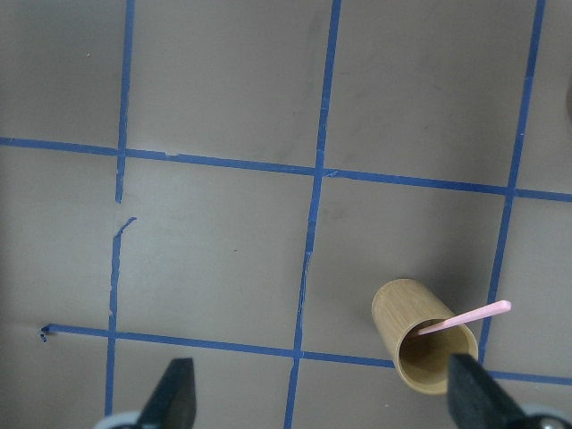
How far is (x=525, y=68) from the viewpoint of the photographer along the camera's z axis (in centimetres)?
48.7

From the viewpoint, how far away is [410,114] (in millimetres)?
498

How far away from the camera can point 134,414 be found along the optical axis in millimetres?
562

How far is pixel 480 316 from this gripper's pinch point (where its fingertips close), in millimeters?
238

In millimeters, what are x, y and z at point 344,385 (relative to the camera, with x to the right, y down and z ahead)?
(75, 226, 548)

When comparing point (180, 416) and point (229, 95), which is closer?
point (180, 416)

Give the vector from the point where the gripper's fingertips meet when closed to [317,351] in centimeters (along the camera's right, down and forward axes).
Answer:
(2.7, 12.1, 38.2)

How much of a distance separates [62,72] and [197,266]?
0.944 ft

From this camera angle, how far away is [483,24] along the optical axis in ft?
1.579

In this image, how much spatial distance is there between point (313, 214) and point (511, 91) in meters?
0.276

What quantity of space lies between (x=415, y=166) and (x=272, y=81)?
7.91 inches

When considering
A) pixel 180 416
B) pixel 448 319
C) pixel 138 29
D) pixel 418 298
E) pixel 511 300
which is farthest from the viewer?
pixel 511 300

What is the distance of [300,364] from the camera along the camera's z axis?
546mm

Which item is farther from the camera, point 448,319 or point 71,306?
point 71,306

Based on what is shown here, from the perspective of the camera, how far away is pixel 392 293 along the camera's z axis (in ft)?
1.608

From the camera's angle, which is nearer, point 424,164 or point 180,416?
point 180,416

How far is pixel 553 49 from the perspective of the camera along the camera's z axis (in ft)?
1.584

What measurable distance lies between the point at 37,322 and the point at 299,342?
348 mm

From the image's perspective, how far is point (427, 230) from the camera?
51.7cm

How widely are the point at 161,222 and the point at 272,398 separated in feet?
0.896

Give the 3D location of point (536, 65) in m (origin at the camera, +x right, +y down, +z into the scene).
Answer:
(0.292, -0.175, 0.486)

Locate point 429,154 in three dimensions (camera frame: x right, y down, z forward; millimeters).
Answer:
(171, -73, 504)

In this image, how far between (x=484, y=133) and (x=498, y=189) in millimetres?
71

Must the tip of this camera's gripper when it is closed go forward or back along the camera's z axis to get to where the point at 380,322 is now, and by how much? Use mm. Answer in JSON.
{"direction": "forward", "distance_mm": 321}

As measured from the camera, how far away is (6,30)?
49.8 cm

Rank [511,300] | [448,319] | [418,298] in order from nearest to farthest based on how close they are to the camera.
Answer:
[448,319] < [418,298] < [511,300]

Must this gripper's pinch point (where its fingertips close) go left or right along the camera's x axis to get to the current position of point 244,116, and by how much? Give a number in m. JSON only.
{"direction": "left", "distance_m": 0.064}
